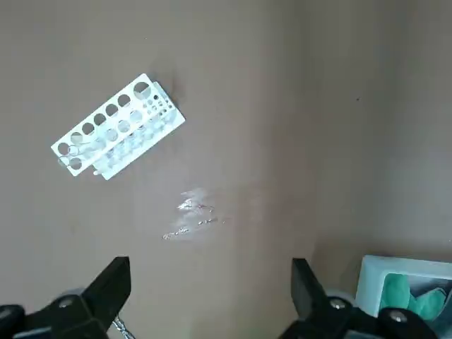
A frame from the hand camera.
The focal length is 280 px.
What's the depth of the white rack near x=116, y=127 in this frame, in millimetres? 485 millimetres
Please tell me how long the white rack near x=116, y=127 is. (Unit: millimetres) 238 millimetres
